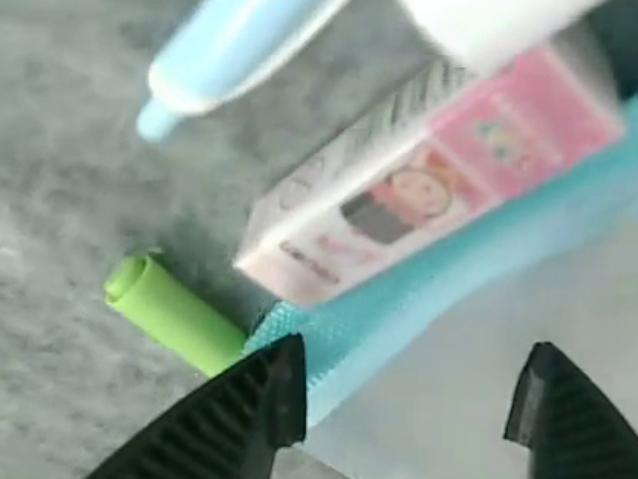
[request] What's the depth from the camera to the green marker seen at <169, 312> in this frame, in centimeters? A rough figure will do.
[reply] About 13 cm.
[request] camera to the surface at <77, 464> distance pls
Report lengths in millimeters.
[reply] About 209 mm.
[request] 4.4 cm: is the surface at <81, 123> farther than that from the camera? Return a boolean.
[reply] True
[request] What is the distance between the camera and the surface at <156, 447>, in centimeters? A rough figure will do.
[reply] Approximately 10 cm.
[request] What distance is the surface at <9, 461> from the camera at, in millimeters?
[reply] It's roughly 218 mm from the lens.
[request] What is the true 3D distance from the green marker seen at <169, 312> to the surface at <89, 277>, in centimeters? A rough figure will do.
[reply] Straight line: 2 cm.
